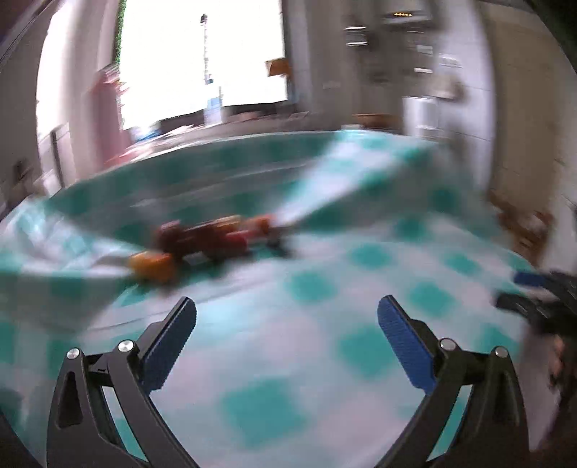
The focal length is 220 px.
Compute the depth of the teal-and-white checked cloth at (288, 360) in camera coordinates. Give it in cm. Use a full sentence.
The depth of the teal-and-white checked cloth at (288, 360) is 17.6 cm.
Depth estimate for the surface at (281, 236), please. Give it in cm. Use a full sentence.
The surface at (281, 236) is at a depth of 36.7 cm.
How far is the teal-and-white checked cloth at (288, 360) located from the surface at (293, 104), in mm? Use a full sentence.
From the teal-and-white checked cloth at (288, 360) to the surface at (293, 104) it is 1323 mm.
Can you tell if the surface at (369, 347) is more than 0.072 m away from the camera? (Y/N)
Y
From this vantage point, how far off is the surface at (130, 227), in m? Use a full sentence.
Looking through the camera, the surface at (130, 227) is about 0.317 m away.
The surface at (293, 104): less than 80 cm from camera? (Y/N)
N
